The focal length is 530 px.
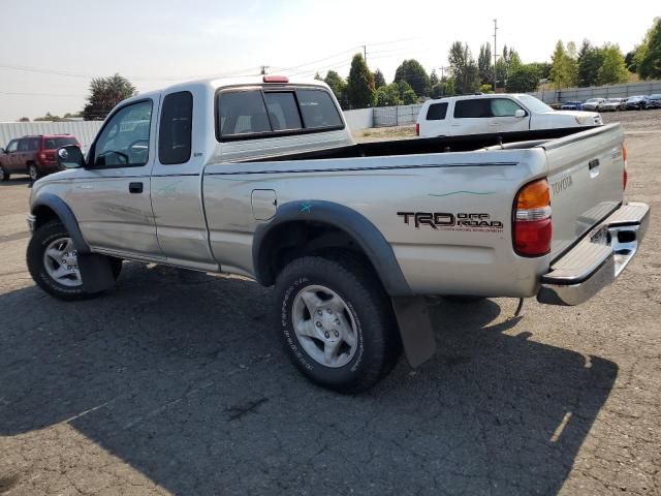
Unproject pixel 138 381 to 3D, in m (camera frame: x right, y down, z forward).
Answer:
(-1.36, 0.95, 3.74)

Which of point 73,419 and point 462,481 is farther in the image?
point 73,419

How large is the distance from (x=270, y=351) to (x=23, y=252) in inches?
229

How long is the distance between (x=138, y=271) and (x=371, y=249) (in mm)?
4536

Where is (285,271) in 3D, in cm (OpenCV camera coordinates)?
(-29, 15, 345)

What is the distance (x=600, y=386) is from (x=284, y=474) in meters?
1.98

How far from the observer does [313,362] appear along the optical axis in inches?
135

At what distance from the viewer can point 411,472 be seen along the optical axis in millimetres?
2594

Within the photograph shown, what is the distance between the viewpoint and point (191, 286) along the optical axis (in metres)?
5.84

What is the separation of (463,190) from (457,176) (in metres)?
0.08

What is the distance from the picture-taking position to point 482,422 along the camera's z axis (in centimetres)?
297

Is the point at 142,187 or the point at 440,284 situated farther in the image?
the point at 142,187

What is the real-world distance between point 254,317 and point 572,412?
9.16 feet

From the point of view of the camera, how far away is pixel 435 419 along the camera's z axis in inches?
120

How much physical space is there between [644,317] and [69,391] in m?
4.33

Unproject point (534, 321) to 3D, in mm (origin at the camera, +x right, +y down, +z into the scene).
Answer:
(1648, 597, 4262)

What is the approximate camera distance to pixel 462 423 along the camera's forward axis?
117 inches

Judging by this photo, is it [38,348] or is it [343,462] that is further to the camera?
[38,348]

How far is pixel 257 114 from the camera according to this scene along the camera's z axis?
4445 millimetres

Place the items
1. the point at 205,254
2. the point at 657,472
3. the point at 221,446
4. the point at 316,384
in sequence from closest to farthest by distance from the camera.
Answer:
the point at 657,472 → the point at 221,446 → the point at 316,384 → the point at 205,254

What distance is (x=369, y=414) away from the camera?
314 centimetres

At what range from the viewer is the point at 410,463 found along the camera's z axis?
2664 mm

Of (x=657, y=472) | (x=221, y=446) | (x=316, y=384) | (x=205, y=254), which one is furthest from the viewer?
(x=205, y=254)
